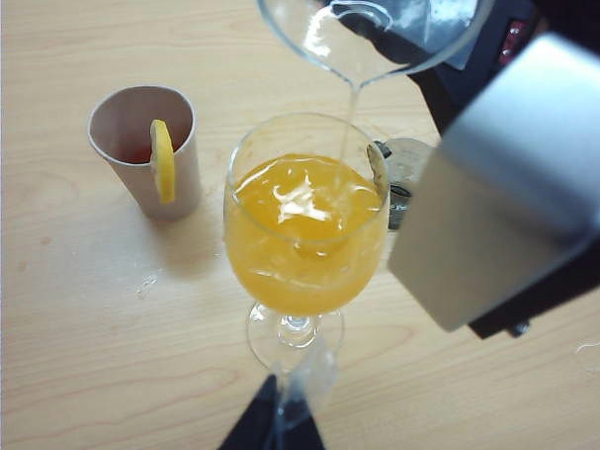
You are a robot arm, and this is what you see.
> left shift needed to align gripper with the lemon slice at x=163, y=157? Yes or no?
Yes.
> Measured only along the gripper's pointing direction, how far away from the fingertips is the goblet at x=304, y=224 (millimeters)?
97 millimeters.
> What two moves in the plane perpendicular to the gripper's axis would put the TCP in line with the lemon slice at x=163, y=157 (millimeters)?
90 millimeters left, then 23 millimeters down.
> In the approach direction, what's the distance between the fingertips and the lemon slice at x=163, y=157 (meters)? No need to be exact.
0.19 meters.
